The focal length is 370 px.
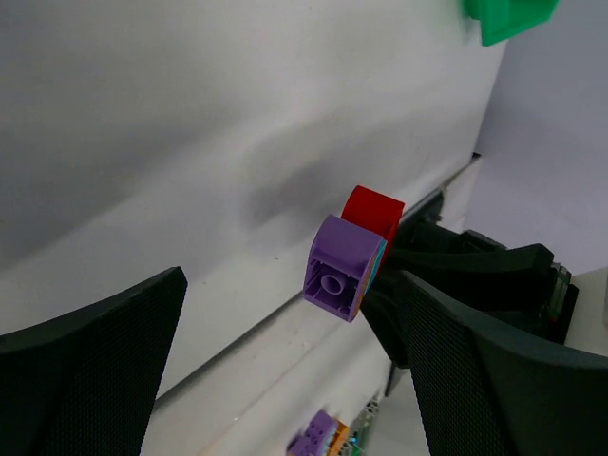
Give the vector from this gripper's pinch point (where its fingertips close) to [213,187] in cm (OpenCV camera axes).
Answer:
(-4.7, -4.3, 7.1)

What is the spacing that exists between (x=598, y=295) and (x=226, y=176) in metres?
0.204

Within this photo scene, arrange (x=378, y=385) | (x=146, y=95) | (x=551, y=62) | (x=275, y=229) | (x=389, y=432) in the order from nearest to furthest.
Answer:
(x=146, y=95) < (x=275, y=229) < (x=551, y=62) < (x=378, y=385) < (x=389, y=432)

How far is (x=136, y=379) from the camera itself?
0.353 ft

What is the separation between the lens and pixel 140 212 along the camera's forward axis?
0.616ft

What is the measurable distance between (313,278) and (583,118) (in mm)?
621

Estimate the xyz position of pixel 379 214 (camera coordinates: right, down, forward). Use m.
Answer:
(0.044, -0.009, 0.214)

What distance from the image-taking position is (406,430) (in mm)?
1146

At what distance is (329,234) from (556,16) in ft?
2.018

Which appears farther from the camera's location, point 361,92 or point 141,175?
point 361,92

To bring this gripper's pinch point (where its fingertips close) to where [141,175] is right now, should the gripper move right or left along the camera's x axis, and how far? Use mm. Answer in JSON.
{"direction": "left", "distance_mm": 73}

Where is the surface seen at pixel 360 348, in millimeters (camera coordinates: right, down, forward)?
(97, 197, 622)

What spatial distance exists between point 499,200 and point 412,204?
317mm

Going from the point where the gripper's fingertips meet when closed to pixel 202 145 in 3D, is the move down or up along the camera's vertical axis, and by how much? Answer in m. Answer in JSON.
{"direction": "up", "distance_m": 0.064}

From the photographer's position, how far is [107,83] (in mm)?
152

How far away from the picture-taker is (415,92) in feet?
1.276

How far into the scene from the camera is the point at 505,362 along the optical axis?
7.1 centimetres

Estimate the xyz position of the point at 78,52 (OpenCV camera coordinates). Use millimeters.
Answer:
(-85, -68, 140)

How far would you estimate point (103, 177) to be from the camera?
0.544 ft

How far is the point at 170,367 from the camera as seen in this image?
0.255 meters

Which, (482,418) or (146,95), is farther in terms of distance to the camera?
(146,95)

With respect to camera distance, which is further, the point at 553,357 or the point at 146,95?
the point at 146,95

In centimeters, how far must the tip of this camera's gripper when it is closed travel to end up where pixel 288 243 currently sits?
16.1

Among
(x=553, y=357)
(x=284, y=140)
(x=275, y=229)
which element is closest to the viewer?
(x=553, y=357)

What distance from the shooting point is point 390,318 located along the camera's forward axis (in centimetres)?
24.0

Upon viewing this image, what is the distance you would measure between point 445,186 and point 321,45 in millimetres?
424

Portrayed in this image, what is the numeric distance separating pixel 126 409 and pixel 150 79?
134mm
